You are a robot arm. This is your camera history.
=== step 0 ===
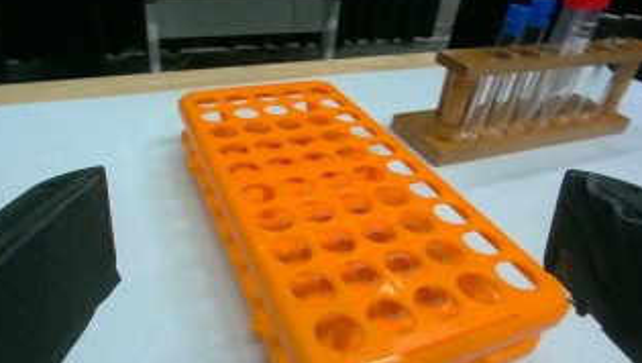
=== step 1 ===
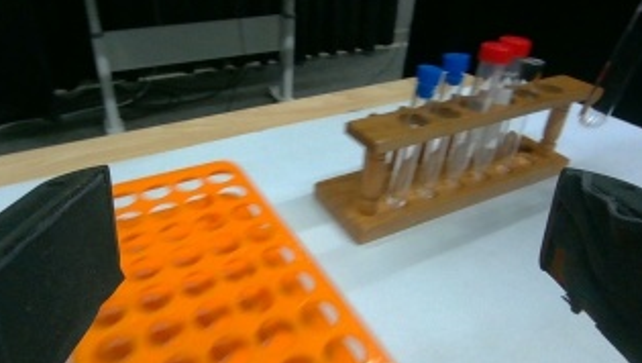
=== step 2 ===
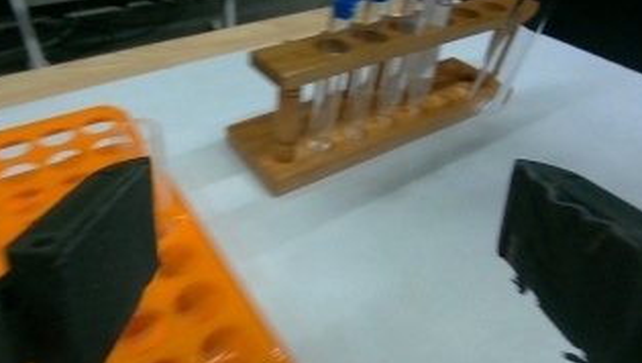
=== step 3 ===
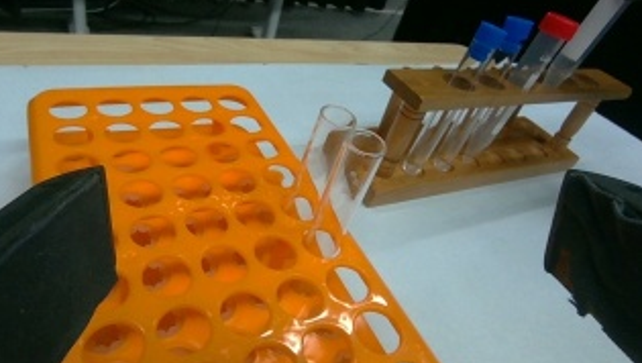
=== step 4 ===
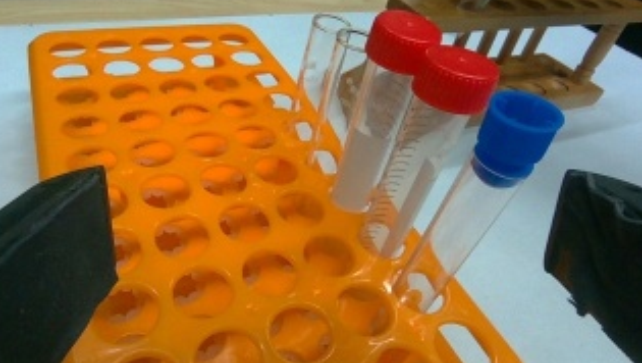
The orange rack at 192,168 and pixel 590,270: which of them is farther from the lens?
orange rack at 192,168
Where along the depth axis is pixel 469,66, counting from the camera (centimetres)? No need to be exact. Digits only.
12
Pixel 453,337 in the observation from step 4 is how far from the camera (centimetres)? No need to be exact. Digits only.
20
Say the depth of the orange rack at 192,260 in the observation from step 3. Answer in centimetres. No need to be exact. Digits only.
17
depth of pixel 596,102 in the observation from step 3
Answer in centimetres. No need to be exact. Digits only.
38
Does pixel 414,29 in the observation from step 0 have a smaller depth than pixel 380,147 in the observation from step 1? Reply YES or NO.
NO
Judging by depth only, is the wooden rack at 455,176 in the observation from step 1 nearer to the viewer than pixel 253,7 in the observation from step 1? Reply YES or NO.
YES
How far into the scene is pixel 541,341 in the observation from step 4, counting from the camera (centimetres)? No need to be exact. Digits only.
21
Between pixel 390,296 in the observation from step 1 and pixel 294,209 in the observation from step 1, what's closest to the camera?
pixel 390,296 in the observation from step 1
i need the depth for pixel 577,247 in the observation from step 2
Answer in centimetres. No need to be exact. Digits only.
8
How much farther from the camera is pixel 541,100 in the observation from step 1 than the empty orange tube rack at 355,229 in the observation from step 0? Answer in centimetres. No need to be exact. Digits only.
15
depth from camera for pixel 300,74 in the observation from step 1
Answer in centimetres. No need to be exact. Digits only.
234
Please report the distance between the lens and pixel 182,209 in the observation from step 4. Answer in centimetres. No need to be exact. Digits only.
15
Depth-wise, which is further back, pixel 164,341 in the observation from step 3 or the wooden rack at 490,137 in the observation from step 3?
wooden rack at 490,137 in the observation from step 3
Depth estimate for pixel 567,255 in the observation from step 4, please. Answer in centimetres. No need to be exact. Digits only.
8
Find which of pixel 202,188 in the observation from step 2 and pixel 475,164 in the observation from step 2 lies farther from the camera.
pixel 475,164 in the observation from step 2
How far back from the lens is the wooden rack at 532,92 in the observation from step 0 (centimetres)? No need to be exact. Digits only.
39
